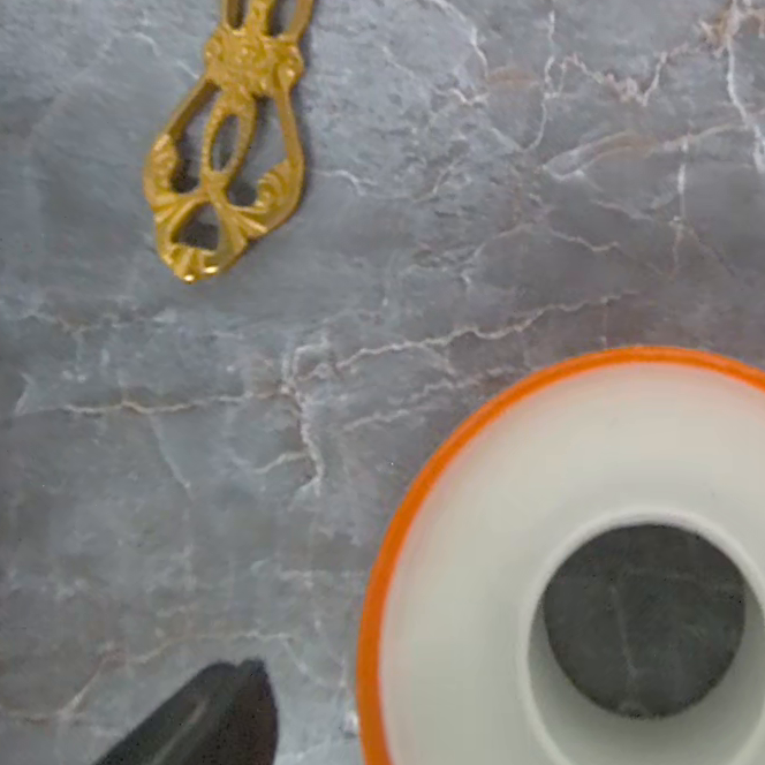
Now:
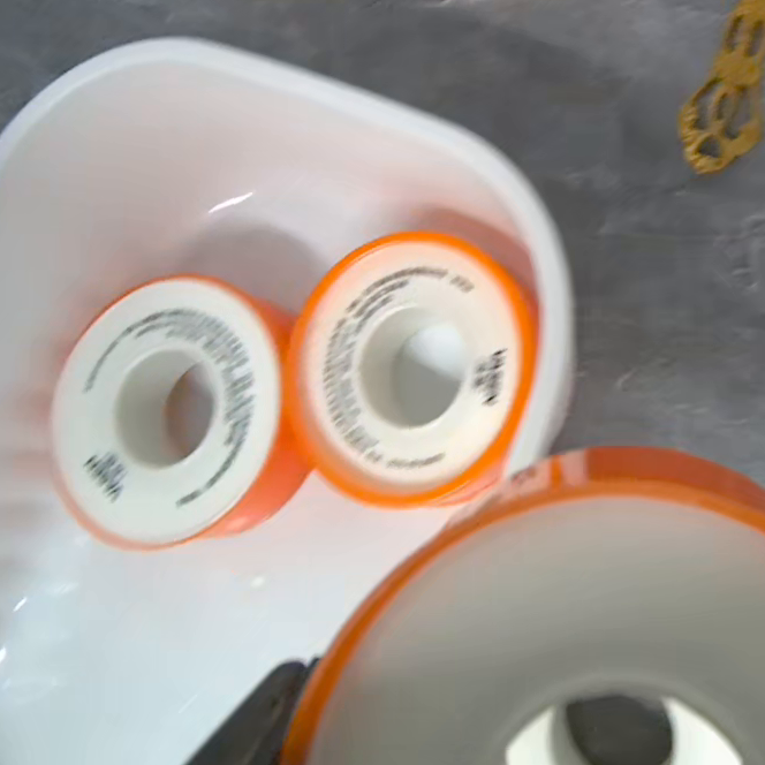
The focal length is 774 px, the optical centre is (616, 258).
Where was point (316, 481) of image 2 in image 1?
out of view
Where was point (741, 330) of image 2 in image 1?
[291, 574]
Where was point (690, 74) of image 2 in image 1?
[169, 78]
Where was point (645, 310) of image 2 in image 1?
[107, 560]
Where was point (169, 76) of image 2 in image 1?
out of view
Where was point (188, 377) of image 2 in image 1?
out of view
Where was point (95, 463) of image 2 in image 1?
out of view
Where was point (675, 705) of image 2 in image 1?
out of view
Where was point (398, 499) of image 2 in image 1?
out of view
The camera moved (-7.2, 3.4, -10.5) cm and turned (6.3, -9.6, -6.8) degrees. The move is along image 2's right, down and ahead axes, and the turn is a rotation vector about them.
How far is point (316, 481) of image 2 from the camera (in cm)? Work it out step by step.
Match in image 1: out of view, so can't triangulate
Estimated depth ≈ 23.0 cm
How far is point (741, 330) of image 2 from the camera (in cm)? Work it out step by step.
Match in image 1: (291, 574)
Lens distortion: small, but non-square pixels can throw off triangulation
Estimated depth ≈ 22.6 cm
